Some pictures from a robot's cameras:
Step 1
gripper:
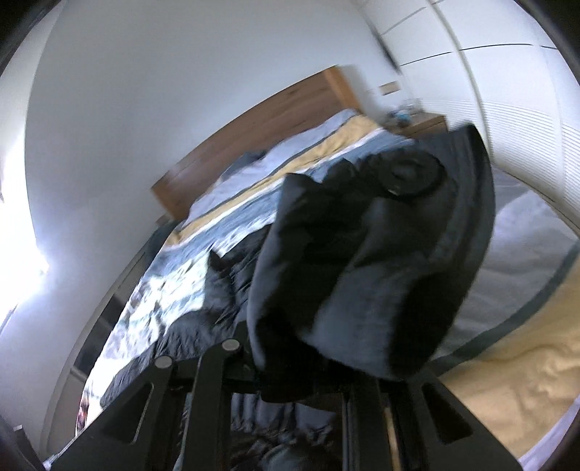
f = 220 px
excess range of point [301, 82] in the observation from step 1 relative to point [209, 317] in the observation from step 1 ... 3 ft
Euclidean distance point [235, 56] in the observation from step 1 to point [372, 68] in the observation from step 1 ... 3 ft
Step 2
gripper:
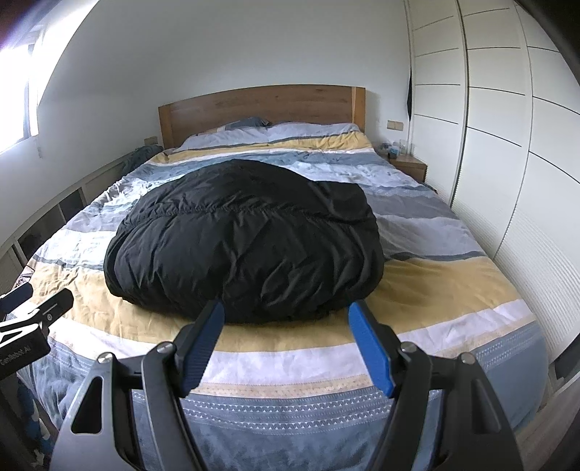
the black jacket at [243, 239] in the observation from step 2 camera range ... 1 ft
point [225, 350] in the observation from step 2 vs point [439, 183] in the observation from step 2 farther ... point [439, 183] in the observation from step 2
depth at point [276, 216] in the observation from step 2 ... 1 ft
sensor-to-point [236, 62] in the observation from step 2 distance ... 5 ft
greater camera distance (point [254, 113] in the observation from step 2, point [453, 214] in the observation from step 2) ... point [254, 113] in the observation from step 2
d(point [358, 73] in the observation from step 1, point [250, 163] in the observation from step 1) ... 4 ft
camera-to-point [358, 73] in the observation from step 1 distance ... 4 ft
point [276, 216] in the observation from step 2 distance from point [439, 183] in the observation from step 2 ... 6 ft
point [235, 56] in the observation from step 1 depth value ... 4 ft
